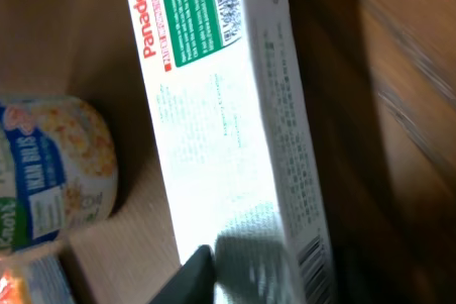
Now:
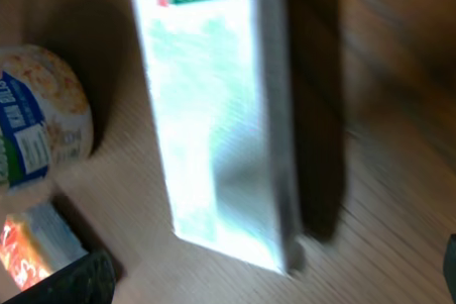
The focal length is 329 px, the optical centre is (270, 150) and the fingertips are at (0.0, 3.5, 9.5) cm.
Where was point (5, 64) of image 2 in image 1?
[40, 117]
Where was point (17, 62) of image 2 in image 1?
[53, 116]
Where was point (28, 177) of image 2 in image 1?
[34, 242]
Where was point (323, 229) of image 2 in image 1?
out of view
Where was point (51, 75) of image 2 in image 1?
[85, 132]
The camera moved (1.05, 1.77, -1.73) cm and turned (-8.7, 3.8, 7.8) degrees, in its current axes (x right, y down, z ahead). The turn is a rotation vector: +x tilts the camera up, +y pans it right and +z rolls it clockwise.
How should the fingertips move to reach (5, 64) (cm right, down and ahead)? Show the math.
In image 1: (40, 117)
Lens distortion: small
Corrected for the turn = (40, 117) rotated by (8.7, -3.8, -7.8) degrees = (-5, 98)
Shift in y = 98 - 64 = 34 px
Pixels from centre = 98 - 150 = -52 px
Depth = (focal length · move down - pixels from centre · move ahead) / shift = (329 · 1.77 - (-52) · (-1.73)) / 34 = (582.33 - 89.96) / 34 = 492.37 / 34 = 14.5 cm
Right of the camera ≈ -11.9 cm
Down from the camera ≈ -3.9 cm
From the fingertips = (right, down, depth) - fingertips = (-11.9, -3.9, 14.5) - (0.0, 3.5, 9.5) = (-11.9, -7.4, 5.0) cm
Between the fingers? no
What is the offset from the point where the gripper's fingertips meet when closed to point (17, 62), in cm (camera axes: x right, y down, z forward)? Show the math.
In image 1: (53, 116)
Lens distortion: small
Corrected for the turn = (53, 116) rotated by (8.7, -3.8, -7.8) degrees = (9, 95)
Shift in y = 95 - 62 = 33 px
Pixels from centre = 95 - 150 = -55 px
Depth = (focal length · move down - pixels from centre · move ahead) / shift = (329 · 1.77 - (-55) · (-1.73)) / 33 = (582.33 - 95.15) / 33 = 487.18 / 33 = 14.8 cm
Right of the camera ≈ -11.6 cm
Down from the camera ≈ -4.0 cm
From the fingertips = (right, down, depth) - fingertips = (-11.6, -4.0, 14.8) - (0.0, 3.5, 9.5) = (-11.6, -7.5, 5.3) cm
Between the fingers? no
